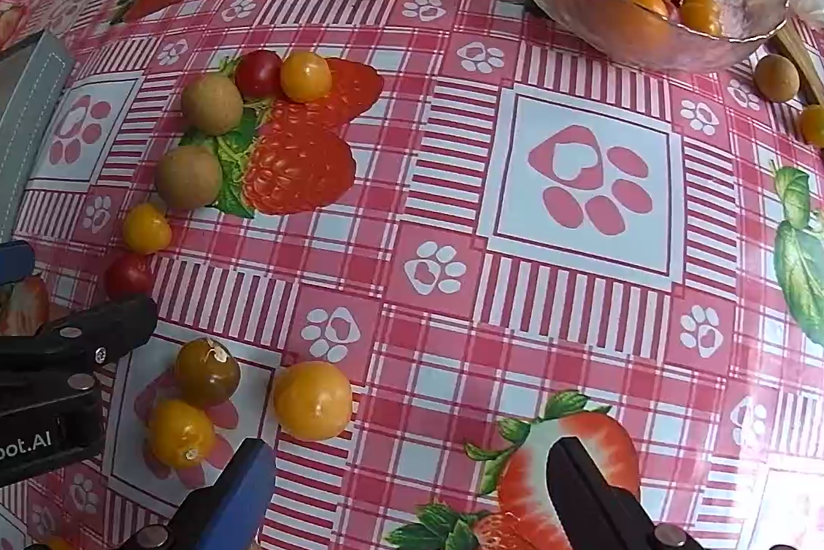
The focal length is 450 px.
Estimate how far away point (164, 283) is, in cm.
15.7
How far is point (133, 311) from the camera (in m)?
0.131
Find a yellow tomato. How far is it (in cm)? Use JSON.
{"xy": [313, 399], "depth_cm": 12.8}
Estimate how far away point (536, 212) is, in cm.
14.9
